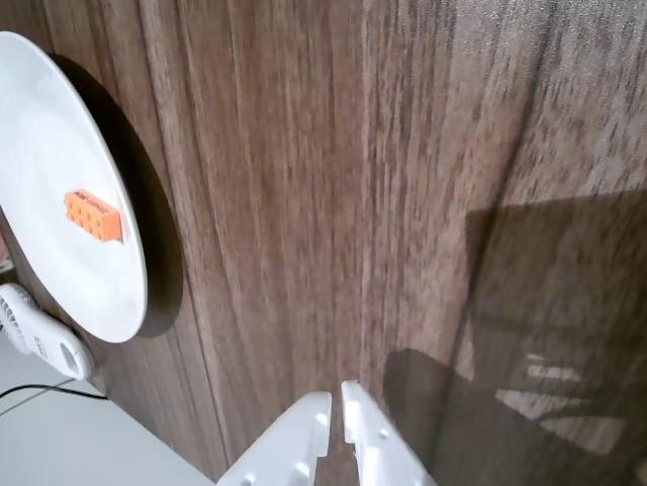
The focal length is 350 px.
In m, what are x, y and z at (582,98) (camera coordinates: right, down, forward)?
(0.061, -0.036, 0.074)

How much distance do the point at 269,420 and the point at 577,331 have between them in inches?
6.18

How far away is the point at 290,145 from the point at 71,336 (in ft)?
1.077

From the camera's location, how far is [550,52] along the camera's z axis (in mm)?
74

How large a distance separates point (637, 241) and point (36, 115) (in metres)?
0.284

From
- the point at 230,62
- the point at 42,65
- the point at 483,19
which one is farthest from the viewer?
the point at 42,65

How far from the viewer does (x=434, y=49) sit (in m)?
0.087

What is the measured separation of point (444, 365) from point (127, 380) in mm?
293

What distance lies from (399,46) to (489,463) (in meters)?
0.135

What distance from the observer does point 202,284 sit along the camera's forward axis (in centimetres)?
18.8

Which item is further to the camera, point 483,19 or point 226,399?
point 226,399

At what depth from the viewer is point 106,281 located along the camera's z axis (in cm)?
24.3

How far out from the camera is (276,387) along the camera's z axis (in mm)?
183

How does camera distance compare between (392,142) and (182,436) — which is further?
(182,436)

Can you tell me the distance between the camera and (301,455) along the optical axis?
0.076 meters

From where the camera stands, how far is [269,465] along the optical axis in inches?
2.87

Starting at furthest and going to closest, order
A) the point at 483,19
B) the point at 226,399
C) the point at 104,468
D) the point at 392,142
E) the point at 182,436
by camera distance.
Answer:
the point at 104,468 → the point at 182,436 → the point at 226,399 → the point at 392,142 → the point at 483,19

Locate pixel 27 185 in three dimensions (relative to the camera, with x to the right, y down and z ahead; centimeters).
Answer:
(-19.6, -5.8, 25.8)

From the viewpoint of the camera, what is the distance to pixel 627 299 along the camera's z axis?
0.082 metres

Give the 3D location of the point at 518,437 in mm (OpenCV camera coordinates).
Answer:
(71, 55, 112)

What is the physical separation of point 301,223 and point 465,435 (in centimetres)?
9.5

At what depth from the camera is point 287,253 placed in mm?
143

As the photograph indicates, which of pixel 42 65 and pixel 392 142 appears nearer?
pixel 392 142
